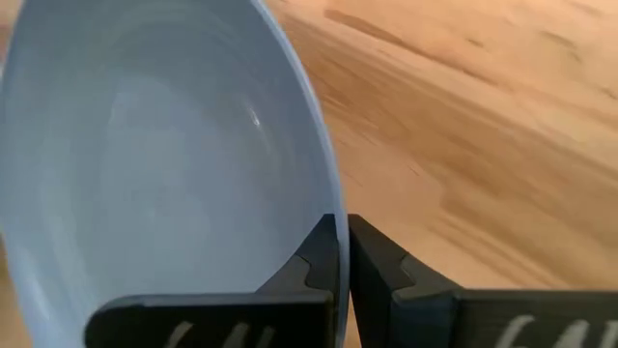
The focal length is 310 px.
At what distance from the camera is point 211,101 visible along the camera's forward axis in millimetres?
135

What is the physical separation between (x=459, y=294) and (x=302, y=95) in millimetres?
90

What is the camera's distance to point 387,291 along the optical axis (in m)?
0.06

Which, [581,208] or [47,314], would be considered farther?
[47,314]

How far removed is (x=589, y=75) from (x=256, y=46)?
0.14 meters

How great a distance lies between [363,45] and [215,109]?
0.264 feet

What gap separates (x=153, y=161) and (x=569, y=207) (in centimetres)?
18.6

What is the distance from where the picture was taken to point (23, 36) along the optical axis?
0.458ft

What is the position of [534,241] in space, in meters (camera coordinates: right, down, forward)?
(0.096, 0.029, 0.135)

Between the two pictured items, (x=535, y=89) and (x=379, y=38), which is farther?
(x=379, y=38)

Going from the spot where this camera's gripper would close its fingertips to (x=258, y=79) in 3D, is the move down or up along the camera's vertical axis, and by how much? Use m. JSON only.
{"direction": "up", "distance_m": 0.056}

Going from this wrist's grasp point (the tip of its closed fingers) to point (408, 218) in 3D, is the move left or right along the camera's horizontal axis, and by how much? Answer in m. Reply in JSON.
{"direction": "right", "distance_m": 0.036}

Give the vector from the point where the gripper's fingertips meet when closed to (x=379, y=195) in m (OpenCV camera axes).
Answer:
(0.023, -0.008, 0.048)

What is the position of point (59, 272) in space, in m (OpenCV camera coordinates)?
(-0.130, 0.050, 0.159)

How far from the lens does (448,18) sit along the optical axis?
145 millimetres

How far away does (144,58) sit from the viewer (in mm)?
140

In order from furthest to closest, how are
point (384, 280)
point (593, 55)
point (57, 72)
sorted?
point (57, 72) > point (593, 55) > point (384, 280)

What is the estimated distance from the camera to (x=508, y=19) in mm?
136

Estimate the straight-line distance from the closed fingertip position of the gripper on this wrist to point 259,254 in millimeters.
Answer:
45

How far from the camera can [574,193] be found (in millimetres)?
130

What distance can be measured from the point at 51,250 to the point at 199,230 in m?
0.09

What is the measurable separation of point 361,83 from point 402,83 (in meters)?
0.02

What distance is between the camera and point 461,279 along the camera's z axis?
0.15 m

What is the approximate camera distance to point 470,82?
0.14 meters

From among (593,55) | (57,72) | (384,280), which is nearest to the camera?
(384,280)

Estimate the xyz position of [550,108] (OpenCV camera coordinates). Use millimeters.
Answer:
(101, -28, 132)
